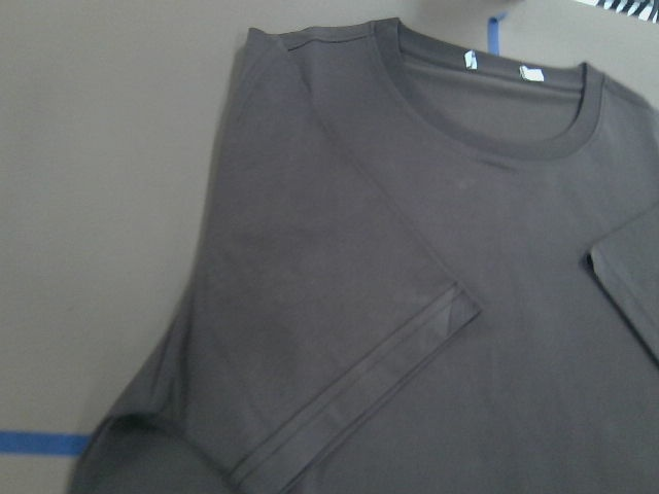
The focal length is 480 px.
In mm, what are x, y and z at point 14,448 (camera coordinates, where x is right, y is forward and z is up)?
(-146, 220, -92)

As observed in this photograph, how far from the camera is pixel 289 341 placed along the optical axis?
10.40 inches

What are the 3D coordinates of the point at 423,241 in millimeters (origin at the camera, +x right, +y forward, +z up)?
(60, 309, 5)

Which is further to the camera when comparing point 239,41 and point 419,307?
point 239,41

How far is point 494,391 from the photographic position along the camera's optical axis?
279 millimetres

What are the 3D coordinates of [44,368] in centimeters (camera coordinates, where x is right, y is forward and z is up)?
(-14.0, 23.4, -5.8)

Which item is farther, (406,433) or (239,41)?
(239,41)

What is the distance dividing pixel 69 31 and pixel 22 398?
0.227 metres

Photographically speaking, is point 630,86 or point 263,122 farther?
point 630,86

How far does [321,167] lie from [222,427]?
6.59 inches

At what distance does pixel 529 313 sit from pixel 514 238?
0.053m

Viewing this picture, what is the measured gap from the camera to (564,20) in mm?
424

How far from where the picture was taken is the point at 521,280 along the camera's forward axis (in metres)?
0.314

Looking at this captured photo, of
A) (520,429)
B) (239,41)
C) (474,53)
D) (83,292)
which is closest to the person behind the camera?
(83,292)

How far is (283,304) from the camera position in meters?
0.272

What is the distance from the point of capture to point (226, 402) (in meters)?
0.245

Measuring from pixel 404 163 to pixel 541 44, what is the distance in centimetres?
18.8

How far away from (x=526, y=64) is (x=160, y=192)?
30.6 centimetres

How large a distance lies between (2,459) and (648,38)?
58.0 centimetres

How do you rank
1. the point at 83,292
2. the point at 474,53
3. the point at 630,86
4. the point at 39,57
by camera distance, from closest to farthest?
1. the point at 83,292
2. the point at 39,57
3. the point at 474,53
4. the point at 630,86

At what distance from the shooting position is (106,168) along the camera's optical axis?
279mm

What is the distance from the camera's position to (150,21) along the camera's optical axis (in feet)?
1.063

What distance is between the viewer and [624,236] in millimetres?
348
